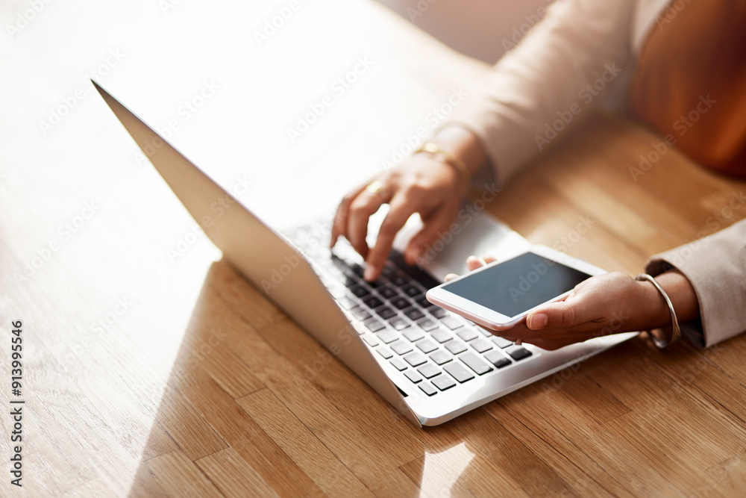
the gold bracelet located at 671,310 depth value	77.0 centimeters
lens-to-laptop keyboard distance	79.1 centimeters
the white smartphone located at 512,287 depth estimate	76.6 centimeters
